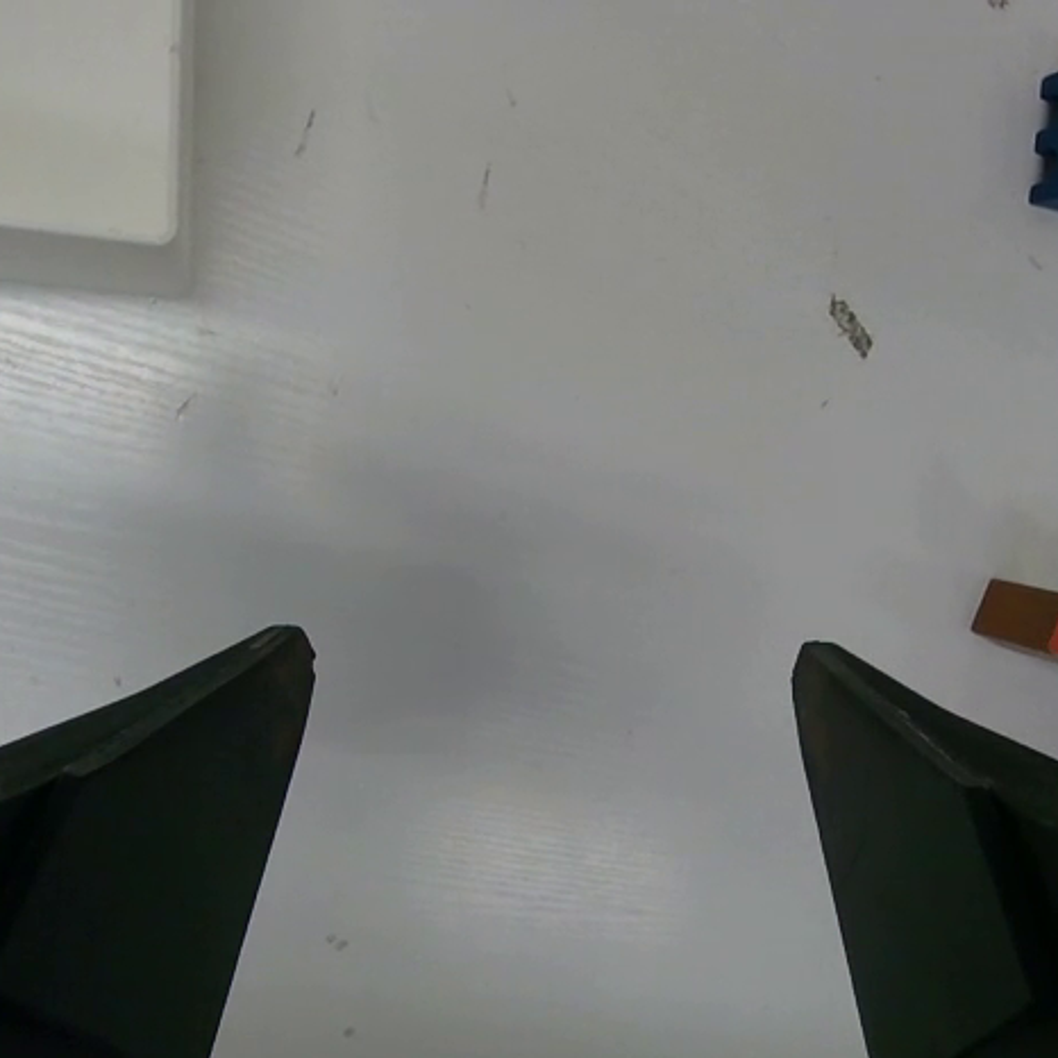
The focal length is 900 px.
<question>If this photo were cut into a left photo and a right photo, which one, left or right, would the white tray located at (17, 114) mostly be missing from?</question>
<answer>right</answer>
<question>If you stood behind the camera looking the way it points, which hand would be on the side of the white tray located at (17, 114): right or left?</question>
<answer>left</answer>
